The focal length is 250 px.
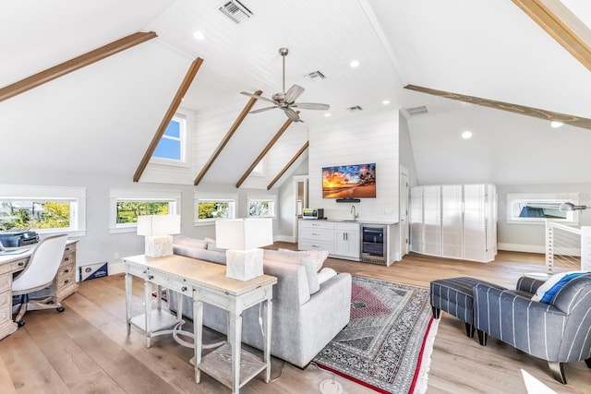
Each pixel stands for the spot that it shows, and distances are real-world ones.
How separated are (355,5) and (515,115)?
463cm

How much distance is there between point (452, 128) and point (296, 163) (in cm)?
428

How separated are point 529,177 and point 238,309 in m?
7.77

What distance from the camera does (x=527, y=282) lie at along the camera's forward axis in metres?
2.74

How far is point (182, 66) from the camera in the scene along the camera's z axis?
3.88 metres

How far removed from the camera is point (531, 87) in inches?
111

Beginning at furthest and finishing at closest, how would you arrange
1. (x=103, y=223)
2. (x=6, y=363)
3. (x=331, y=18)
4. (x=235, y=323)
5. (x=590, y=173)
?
(x=590, y=173) > (x=103, y=223) > (x=331, y=18) > (x=6, y=363) > (x=235, y=323)

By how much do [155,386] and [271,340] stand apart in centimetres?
91

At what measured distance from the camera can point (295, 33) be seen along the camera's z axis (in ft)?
10.6

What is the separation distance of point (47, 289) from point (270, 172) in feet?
18.6

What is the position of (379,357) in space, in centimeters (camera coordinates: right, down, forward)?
(75, 144, 227)

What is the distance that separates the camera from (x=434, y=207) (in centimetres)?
626

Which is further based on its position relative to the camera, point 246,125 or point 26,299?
point 246,125

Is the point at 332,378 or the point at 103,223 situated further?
the point at 103,223

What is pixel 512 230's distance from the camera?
22.0 ft

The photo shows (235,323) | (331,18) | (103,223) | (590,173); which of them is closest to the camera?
(235,323)

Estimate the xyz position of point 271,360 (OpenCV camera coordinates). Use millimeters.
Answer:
(-217, 1451, 2252)

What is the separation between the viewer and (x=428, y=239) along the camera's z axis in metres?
6.36

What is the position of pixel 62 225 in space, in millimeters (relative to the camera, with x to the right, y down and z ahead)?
(-3988, 490, 4340)

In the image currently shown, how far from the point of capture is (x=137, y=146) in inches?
180

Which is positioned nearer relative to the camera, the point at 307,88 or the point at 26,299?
the point at 26,299

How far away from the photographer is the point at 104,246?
15.4 feet

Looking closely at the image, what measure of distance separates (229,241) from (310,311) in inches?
35.3
